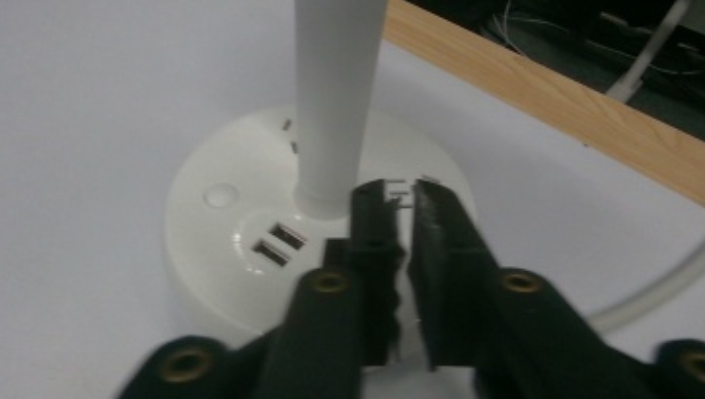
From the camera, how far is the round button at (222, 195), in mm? 153
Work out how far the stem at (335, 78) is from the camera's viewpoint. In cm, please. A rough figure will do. 11
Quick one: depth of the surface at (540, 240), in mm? 190
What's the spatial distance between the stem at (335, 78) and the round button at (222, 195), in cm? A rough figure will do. 7
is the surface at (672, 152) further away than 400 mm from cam no
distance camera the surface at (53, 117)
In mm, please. 212
